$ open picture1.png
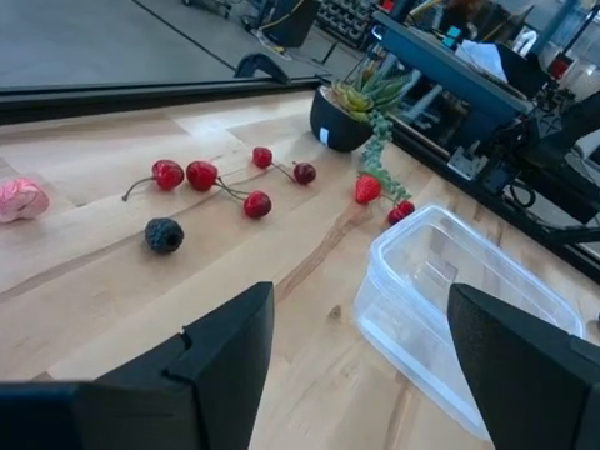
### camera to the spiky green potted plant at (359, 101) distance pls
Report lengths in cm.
54.5 cm

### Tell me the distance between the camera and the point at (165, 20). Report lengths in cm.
279.4 cm

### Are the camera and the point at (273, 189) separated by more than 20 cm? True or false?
true

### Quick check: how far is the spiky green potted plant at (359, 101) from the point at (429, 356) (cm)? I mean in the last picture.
37.0 cm

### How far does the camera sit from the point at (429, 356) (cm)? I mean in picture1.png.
28.2 cm

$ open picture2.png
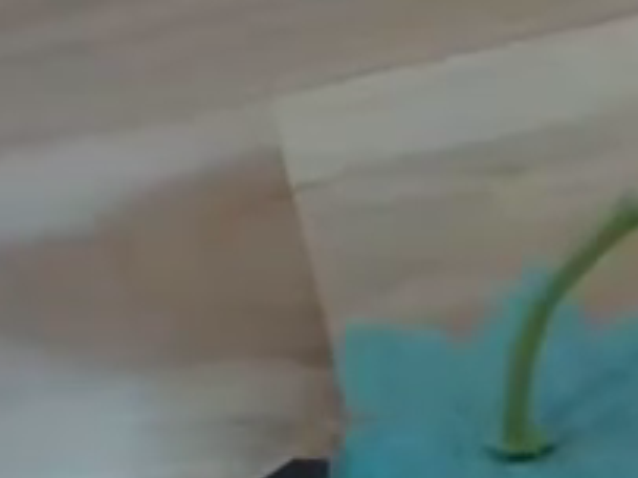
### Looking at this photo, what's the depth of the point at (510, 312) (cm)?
10.9 cm

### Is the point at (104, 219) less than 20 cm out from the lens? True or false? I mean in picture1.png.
false

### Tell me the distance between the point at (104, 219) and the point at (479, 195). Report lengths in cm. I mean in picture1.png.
64.8 cm

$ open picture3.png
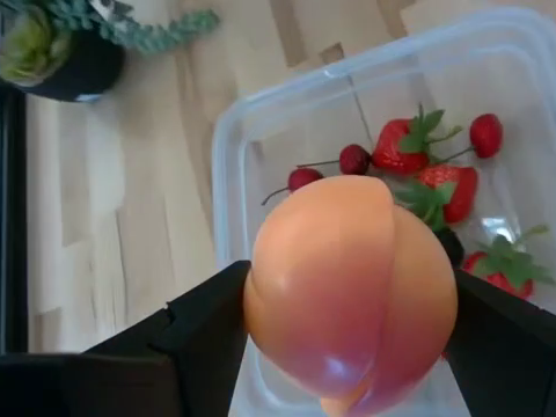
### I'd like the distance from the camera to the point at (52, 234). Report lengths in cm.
40.0 cm

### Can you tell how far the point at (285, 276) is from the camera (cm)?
8.2 cm

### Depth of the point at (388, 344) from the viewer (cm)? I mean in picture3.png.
7.7 cm

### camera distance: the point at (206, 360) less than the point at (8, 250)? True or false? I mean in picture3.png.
true

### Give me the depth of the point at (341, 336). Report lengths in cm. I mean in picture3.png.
7.7 cm

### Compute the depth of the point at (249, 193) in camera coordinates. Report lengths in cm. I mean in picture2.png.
11.6 cm

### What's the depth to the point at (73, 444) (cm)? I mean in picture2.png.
12.5 cm

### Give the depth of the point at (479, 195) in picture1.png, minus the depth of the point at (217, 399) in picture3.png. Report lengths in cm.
65.2 cm

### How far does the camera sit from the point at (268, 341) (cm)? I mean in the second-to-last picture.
11.8 cm

